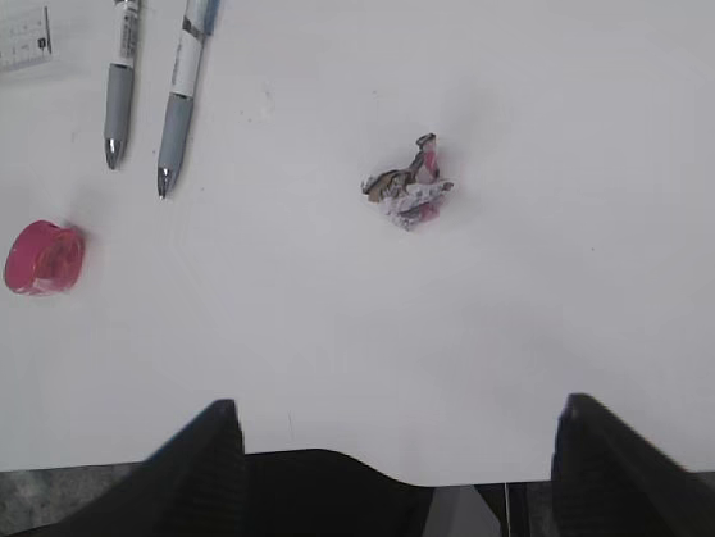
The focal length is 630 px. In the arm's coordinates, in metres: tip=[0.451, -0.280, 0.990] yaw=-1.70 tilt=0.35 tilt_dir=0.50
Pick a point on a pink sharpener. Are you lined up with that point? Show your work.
Pink sharpener: at (44, 254)
Where the gripper would land: (472, 274)
Gap right in the picture: about -0.224 m
Gap up in the picture: about 0.009 m
Picture right, in the arm's axes = (cos(yaw), sin(yaw)) = (cos(-1.70), sin(-1.70)) = (-0.129, -0.992)
Picture up, in the arm's axes = (-sin(yaw), cos(yaw)) = (0.992, -0.129)
Move = gap right * picture right + gap up * picture up = -0.224 * (-0.129, -0.992) + 0.009 * (0.992, -0.129) = (0.038, 0.221) m
Goal = tip + move = (0.451, -0.280) + (0.038, 0.221) = (0.489, -0.059) m
Length of the move = sqrt(0.038^2 + 0.221^2) = 0.224 m
Lined up (within 0.02 m)? 0.224 >= 0.02, so no
